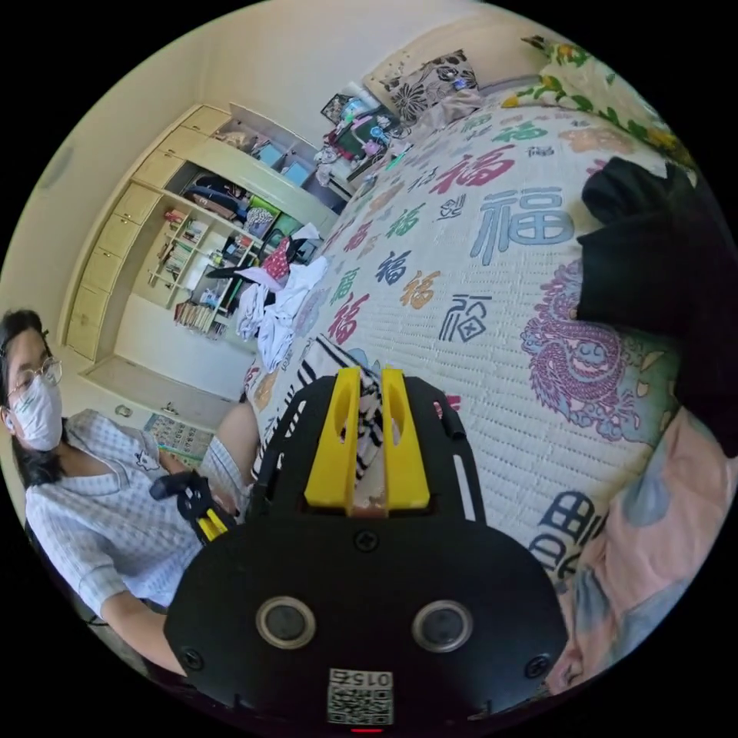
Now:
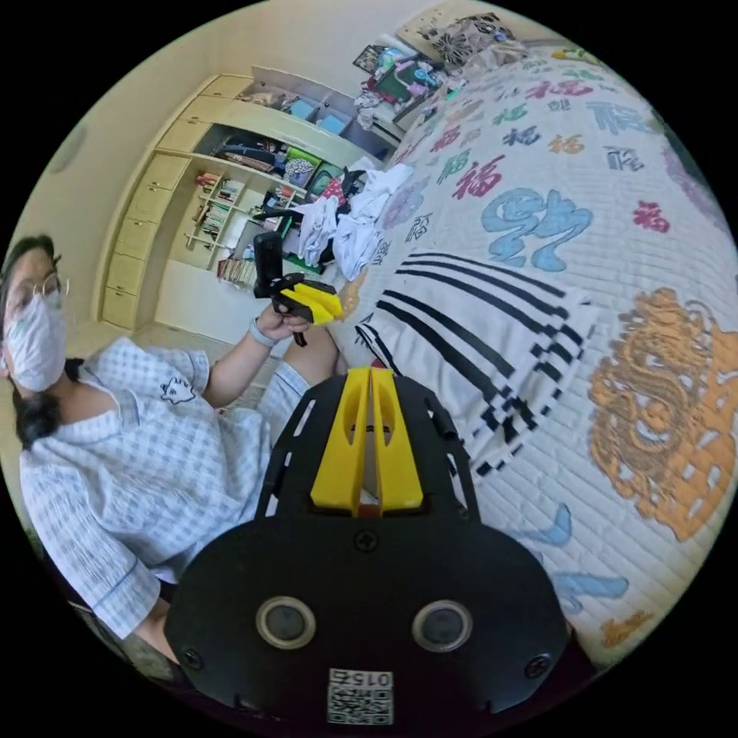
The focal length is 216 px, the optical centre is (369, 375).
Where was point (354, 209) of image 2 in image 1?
[277, 303]
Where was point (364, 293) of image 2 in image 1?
[274, 391]
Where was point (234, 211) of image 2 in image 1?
[196, 253]
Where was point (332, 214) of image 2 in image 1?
[261, 303]
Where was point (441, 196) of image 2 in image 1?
[325, 323]
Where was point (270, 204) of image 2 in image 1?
[229, 251]
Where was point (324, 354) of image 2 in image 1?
[249, 433]
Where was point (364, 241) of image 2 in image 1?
[279, 341]
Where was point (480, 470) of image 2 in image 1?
hidden
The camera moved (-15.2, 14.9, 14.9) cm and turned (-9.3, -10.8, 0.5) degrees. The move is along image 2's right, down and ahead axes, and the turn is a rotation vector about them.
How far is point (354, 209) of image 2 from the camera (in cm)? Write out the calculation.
In image 1: (277, 303)
Lens distortion: too large to triangulate
Depth: about 56.2 cm
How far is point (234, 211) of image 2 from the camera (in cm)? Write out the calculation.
In image 1: (196, 253)
Lens distortion: too large to triangulate
Depth: about 179.2 cm
